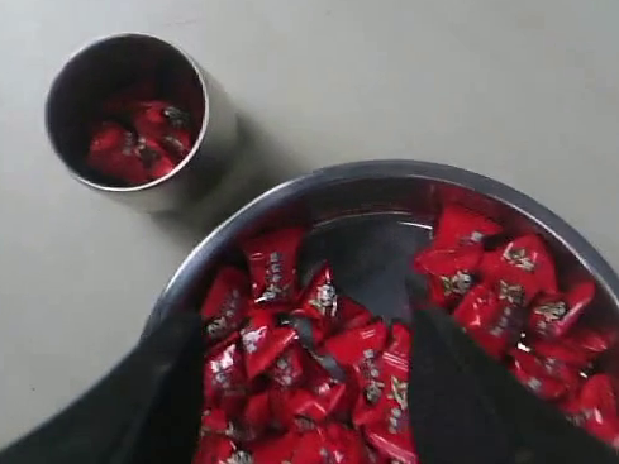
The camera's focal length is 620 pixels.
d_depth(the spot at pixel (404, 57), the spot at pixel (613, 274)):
0.05 m
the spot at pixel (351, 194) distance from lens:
0.29 m
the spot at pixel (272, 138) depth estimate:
0.32 m
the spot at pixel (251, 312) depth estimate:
0.30 m
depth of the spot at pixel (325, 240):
0.31 m
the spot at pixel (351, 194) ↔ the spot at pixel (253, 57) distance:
0.09 m
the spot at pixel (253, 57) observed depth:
0.32 m
